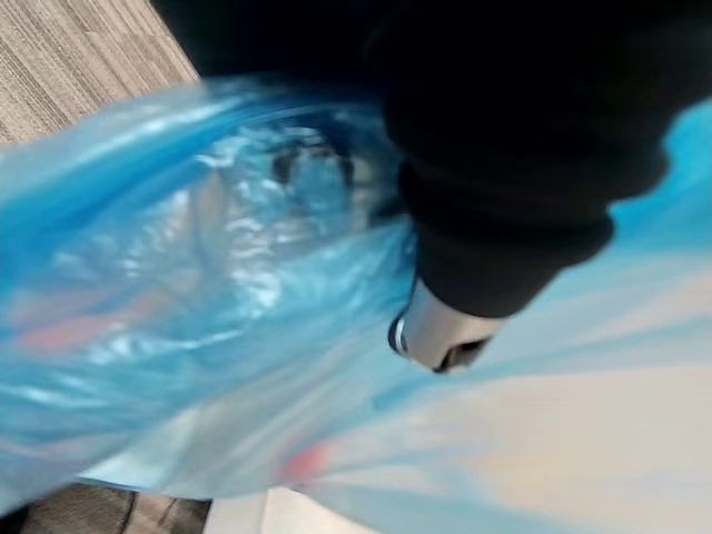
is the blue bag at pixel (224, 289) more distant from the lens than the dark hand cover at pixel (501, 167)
yes
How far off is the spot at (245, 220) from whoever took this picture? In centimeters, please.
Close to 7.7 centimeters.
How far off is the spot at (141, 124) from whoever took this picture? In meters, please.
Roughly 0.067 meters.
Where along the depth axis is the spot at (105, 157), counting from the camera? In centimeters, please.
Around 6.4 centimeters.
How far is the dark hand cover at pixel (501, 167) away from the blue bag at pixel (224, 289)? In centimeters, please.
7.0 centimeters or so.
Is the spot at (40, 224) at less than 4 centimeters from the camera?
no
